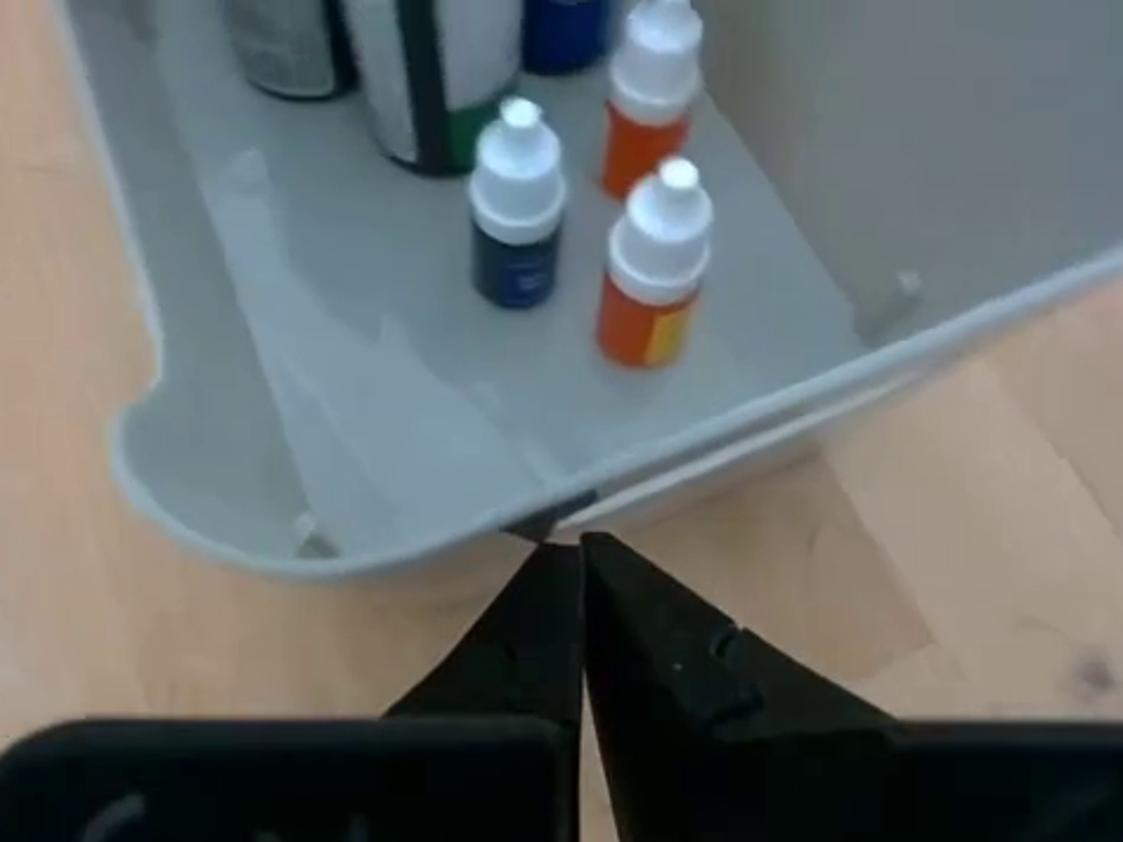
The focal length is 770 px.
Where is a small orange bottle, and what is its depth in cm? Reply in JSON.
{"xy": [656, 62], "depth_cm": 14.5}
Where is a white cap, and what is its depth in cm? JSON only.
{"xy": [518, 192], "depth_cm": 13.8}
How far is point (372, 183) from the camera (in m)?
0.180
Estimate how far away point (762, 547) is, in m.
0.153
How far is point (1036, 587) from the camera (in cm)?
15.1
